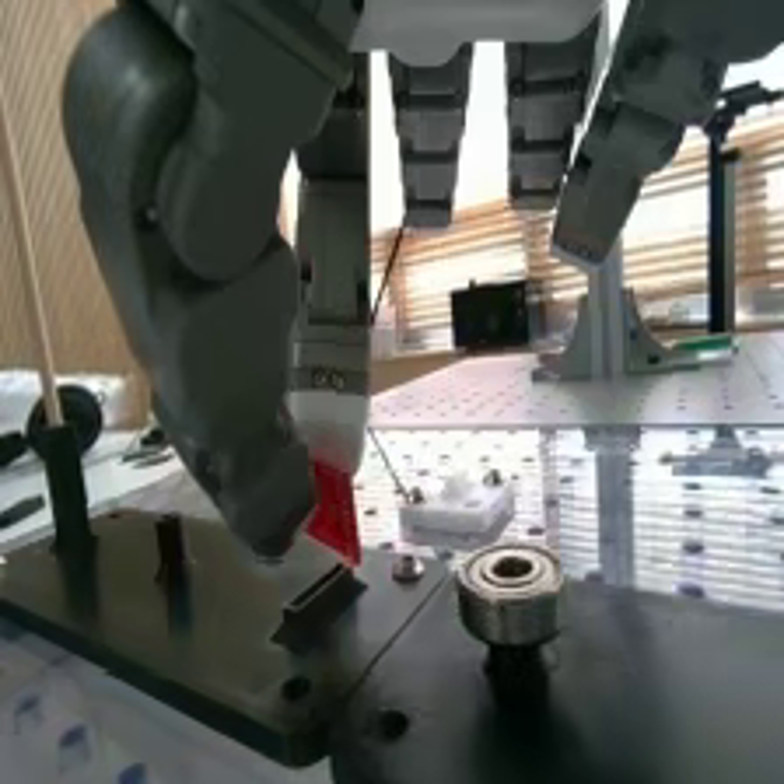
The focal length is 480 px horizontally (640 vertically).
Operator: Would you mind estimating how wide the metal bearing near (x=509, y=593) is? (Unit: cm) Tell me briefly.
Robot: Best guess: 1.9 centimetres.
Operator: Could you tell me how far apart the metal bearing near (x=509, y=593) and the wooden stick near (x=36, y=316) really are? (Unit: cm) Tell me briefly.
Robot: About 21.4 centimetres.
